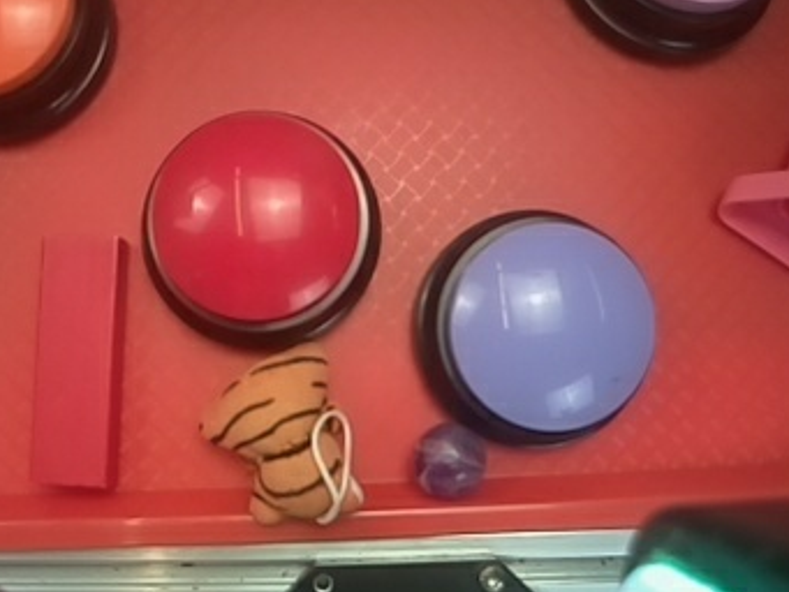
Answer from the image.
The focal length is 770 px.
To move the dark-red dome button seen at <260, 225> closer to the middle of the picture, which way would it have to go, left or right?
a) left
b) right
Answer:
b) right
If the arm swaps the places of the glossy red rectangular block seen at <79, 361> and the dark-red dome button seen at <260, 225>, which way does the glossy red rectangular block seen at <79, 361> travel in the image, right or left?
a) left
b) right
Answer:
b) right
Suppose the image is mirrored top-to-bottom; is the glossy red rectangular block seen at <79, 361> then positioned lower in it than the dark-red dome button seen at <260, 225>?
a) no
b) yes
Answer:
a) no
